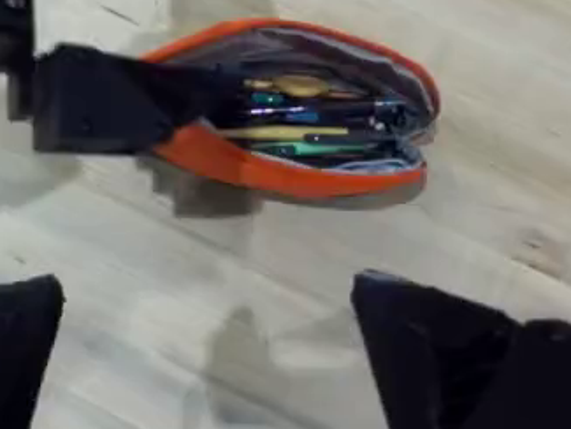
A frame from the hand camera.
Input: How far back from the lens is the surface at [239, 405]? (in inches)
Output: 18.7 in
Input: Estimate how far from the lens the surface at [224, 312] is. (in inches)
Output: 19.0 in
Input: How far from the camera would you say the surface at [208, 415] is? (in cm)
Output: 47.3 cm
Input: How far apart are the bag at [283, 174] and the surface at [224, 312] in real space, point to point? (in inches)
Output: 4.8 in
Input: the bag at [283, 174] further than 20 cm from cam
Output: yep
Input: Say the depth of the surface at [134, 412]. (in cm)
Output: 47.2 cm
